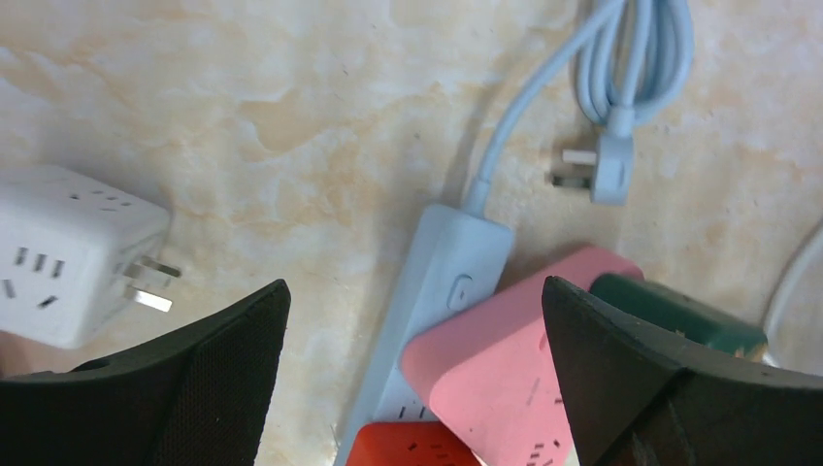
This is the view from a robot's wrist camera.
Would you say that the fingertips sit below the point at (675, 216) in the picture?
Yes.

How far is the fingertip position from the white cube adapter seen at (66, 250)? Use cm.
It measures 13.4 centimetres.

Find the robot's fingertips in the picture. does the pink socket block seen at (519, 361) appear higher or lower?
The pink socket block seen at (519, 361) is lower in the picture.

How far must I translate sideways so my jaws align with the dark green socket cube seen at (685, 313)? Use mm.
That's 108 millimetres to the right.

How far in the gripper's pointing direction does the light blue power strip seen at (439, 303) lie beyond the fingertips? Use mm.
25 millimetres along the approach axis.

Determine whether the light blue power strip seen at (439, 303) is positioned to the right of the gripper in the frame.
yes

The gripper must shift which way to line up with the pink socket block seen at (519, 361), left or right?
Right!

